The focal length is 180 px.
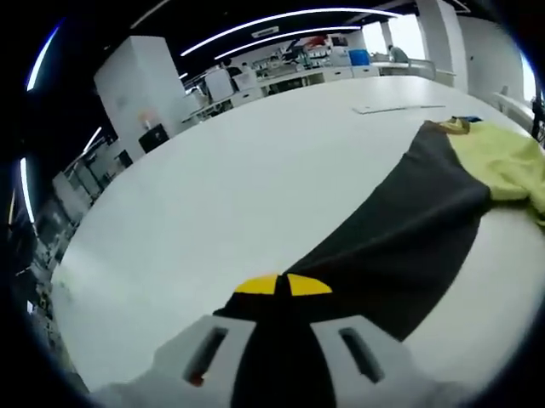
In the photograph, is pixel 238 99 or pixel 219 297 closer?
pixel 219 297

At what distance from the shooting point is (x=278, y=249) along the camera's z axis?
148 millimetres

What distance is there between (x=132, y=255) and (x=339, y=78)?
96.06 inches

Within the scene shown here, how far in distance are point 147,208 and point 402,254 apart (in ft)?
1.369

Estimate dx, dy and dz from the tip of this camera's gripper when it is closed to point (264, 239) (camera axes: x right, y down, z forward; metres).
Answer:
(-0.012, -0.016, 0.037)

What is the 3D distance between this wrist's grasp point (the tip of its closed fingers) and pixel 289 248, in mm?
27

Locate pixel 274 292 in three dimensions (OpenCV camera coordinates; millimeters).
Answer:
(-3, 47, 85)

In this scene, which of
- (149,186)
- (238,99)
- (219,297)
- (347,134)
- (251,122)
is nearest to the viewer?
(219,297)

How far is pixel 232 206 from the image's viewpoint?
212 mm

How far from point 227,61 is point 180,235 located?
6.138 m

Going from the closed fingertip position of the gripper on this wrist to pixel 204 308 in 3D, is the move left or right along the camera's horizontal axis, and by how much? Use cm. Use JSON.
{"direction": "left", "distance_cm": 6.0}

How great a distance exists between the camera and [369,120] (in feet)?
0.972

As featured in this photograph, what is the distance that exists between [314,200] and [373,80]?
2.838 feet

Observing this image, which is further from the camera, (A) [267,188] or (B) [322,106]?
(B) [322,106]

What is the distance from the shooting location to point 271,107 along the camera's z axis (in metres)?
0.598

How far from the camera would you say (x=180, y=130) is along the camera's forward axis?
209.8 centimetres

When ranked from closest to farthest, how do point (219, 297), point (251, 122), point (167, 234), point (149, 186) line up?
1. point (219, 297)
2. point (167, 234)
3. point (149, 186)
4. point (251, 122)

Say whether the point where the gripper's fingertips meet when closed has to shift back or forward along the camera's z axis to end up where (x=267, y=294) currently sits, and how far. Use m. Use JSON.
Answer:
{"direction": "back", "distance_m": 0.041}

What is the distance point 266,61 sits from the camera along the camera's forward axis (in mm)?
4412

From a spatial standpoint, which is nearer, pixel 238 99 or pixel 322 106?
pixel 322 106

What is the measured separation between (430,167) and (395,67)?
2865 mm

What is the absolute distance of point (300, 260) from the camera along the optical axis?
0.134m

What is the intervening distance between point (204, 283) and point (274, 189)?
0.129m

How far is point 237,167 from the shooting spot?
0.290 metres

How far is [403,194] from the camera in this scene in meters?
0.147

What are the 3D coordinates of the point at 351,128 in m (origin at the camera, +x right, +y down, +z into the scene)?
(0.125, -0.129, 0.283)

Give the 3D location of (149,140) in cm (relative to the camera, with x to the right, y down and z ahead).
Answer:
(-168.5, -78.3, 176.9)
